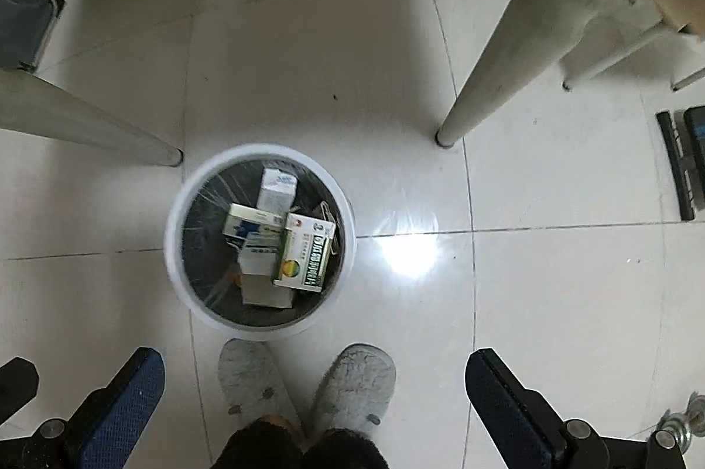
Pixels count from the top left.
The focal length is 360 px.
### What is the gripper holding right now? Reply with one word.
Nothing

### Depth to the green-and-white box at pixel [305, 254], please.
Seen from the camera, the green-and-white box at pixel [305, 254] lies at a depth of 18.2 inches.

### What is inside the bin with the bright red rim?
The rim is white; small boxes are inside.

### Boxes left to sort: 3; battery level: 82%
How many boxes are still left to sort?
3 boxes

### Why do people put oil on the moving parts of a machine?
Oil reduces friction and wear so the parts move smoothly.

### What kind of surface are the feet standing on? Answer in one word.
Tile

### How far off is the white box at pixel [277, 190] from whoever took this picture?
The range from the camera to the white box at pixel [277, 190] is 19.0 inches.

### Wider than 1 inch? I mean the green-and-white box at pixel [305, 254]. True or false?
true

### How much length does the green-and-white box at pixel [305, 254] have?
Measured end to end, the green-and-white box at pixel [305, 254] is approximately 3.7 inches.

